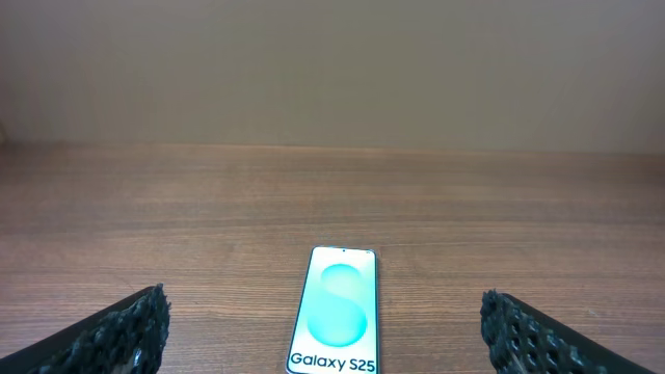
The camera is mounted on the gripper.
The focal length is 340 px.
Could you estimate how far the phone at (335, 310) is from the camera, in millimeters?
287
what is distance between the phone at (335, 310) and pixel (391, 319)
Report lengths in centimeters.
5.1
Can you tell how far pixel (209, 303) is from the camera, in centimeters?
30.1
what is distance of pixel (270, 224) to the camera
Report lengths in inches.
16.0
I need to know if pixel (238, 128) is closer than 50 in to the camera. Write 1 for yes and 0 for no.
1
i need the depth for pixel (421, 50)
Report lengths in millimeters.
545
